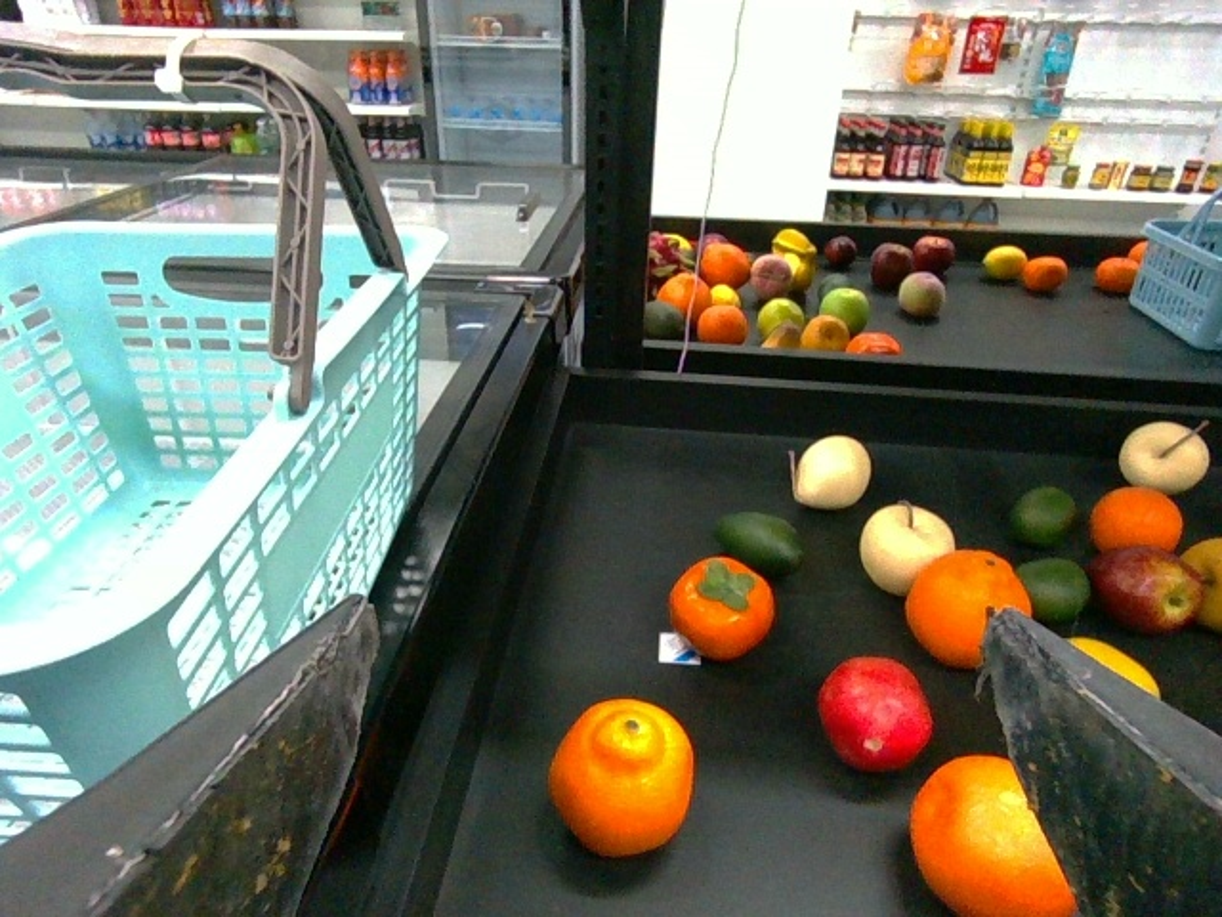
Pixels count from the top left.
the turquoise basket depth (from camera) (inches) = 21.4
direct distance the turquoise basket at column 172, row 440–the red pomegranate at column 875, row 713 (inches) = 20.8
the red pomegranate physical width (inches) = 2.9
